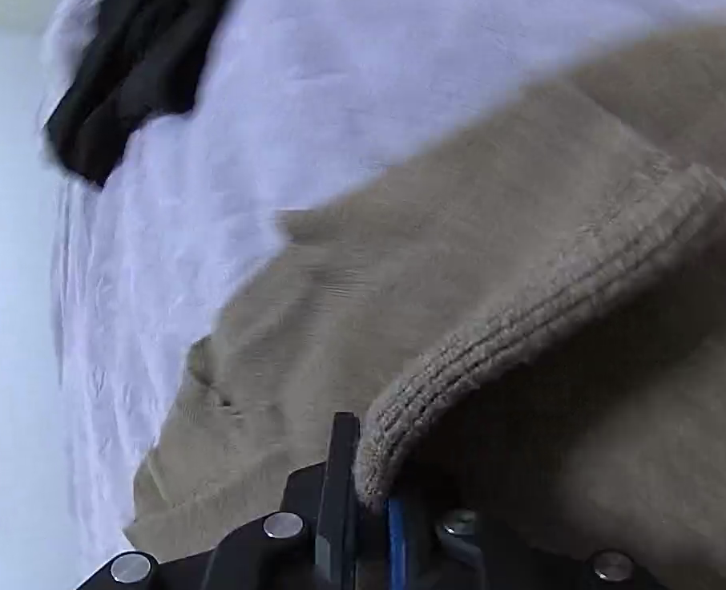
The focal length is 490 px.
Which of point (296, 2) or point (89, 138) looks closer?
point (296, 2)

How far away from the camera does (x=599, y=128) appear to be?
0.113 metres

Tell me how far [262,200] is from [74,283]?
0.607m

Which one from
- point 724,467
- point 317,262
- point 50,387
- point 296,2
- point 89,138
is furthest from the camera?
point 50,387

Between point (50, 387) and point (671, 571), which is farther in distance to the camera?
point (50, 387)

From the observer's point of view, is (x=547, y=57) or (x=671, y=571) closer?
(x=671, y=571)

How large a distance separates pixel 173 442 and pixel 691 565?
29.2 cm

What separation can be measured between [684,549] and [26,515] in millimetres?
1580

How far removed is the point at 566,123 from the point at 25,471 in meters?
1.592

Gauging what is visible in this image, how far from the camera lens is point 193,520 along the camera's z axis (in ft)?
0.832

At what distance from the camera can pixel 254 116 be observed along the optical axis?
26.9cm

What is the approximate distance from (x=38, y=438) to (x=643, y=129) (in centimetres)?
162.2

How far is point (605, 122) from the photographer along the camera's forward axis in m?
0.112

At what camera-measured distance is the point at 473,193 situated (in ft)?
0.471

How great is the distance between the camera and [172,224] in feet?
1.165

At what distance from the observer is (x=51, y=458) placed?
122.9cm

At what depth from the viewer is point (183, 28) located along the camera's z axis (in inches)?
14.68

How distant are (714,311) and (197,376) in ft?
0.831

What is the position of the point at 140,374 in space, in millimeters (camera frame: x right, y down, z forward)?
(-183, 65, 373)

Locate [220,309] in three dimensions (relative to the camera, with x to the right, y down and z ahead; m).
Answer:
(-0.077, 0.008, 0.259)

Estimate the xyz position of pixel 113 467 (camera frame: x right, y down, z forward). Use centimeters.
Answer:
(-24.0, 16.5, 41.0)

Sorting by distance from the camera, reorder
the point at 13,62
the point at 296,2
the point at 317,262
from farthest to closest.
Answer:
the point at 13,62, the point at 296,2, the point at 317,262

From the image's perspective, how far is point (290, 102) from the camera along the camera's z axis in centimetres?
23.7
